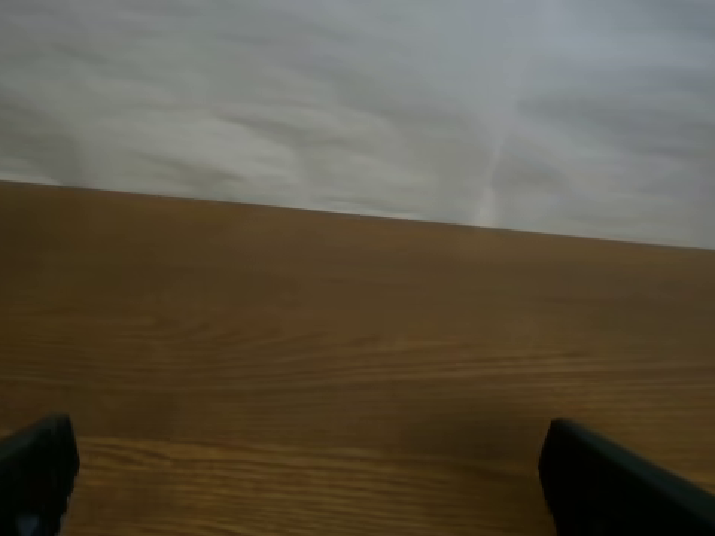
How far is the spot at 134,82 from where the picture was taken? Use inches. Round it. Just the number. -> 21
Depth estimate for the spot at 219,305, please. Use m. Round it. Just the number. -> 0.42
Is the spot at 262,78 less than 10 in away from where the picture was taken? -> no
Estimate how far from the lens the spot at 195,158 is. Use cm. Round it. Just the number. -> 58
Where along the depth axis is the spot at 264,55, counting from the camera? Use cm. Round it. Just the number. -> 53
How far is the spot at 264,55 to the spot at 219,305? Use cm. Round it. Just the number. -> 30
